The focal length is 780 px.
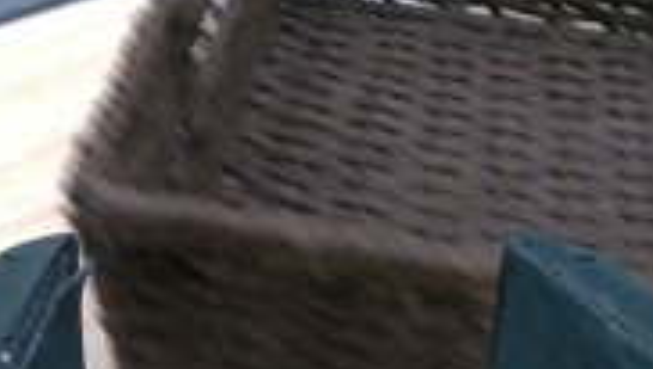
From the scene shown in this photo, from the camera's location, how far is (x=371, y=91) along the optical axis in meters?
0.348

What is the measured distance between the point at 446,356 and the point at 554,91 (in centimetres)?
20.2

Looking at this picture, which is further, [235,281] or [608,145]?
[608,145]

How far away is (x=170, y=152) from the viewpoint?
24.2cm

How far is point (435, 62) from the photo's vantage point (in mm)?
364

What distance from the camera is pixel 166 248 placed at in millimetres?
172

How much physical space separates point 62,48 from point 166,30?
170 mm

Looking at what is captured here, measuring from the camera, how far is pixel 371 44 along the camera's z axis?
37.0 cm

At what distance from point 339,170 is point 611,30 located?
156mm

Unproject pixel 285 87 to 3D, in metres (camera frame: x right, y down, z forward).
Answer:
(-0.020, -0.042, 0.347)

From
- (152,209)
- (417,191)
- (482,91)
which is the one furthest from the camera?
(482,91)

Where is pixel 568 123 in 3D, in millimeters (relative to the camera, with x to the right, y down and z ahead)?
(97, -24, 341)

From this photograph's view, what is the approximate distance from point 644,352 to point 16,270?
0.066 m

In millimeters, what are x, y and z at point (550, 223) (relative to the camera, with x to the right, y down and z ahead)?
(81, 15, 302)

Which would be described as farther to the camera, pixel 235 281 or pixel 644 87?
pixel 644 87

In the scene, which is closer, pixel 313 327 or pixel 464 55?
pixel 313 327

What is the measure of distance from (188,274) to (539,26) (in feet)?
0.859

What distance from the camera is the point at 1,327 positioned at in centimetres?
7.3

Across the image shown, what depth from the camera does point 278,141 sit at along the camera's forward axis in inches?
12.76

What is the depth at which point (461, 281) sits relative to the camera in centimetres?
16.4

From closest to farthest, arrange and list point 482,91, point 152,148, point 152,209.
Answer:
point 152,209, point 152,148, point 482,91

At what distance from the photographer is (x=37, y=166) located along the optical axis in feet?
1.052

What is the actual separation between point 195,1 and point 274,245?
0.119 metres
